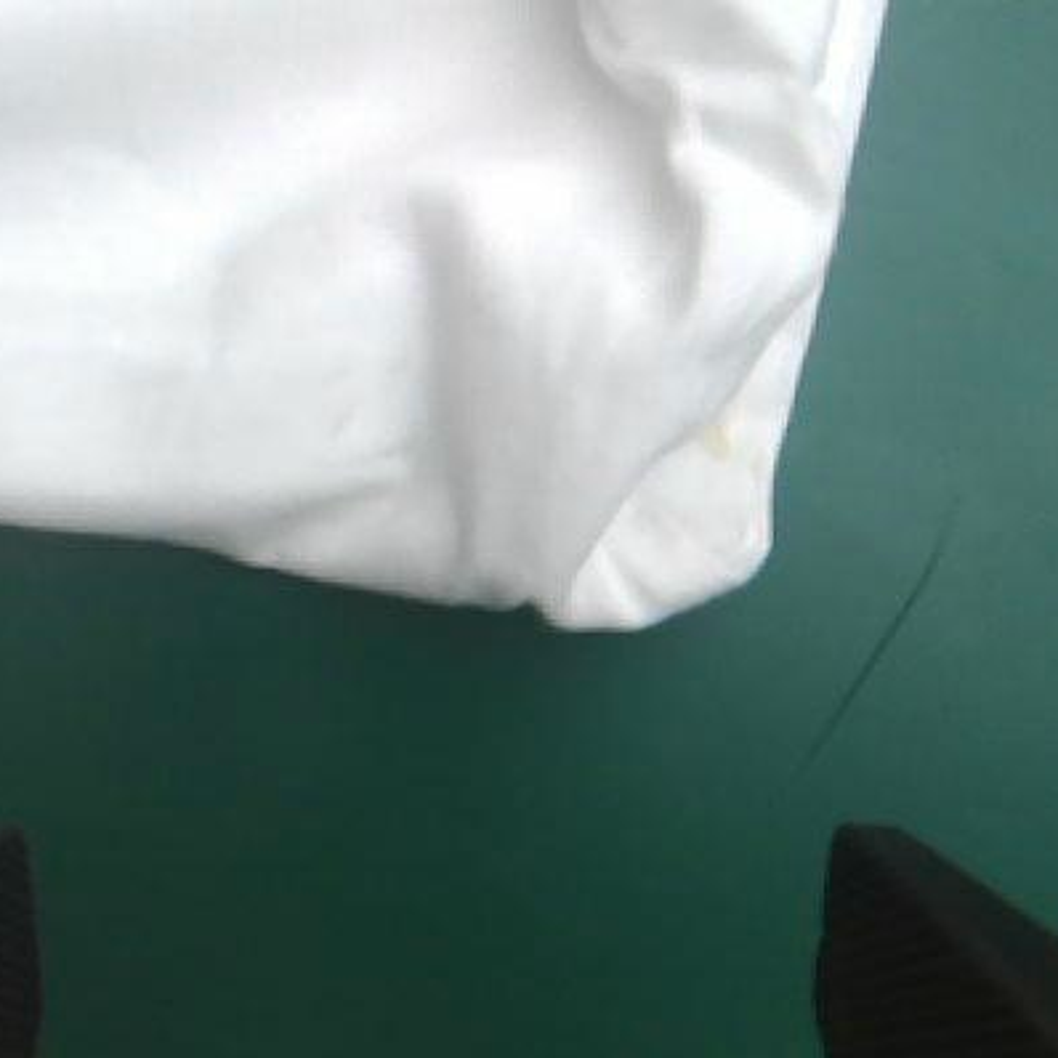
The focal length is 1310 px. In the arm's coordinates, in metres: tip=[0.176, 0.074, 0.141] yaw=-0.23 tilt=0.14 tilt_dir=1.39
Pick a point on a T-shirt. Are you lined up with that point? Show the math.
T-shirt: at (86, 296)
Going straight down, the gripper lands at: (417, 702)
Gap right in the image ≈ -0.043 m
Gap up in the image ≈ 0.055 m
Image right, in the arm's axes = (cos(yaw), sin(yaw)) = (cos(-0.23), sin(-0.23)) = (0.974, -0.228)
Image up, in the arm's axes = (-sin(yaw), cos(yaw)) = (0.228, 0.974)
Move = gap right × image right + gap up × image up = -0.043 × (0.974, -0.228) + 0.055 × (0.228, 0.974) = (-0.029, 0.063) m
Target = tip + move = (0.176, 0.074) + (-0.029, 0.063) = (0.147, 0.137) m
Length of the move = √((-0.029)² + 0.063²) = 0.069 m
Lined up (within 0.02 m)? 0.069 ≥ 0.02, so no
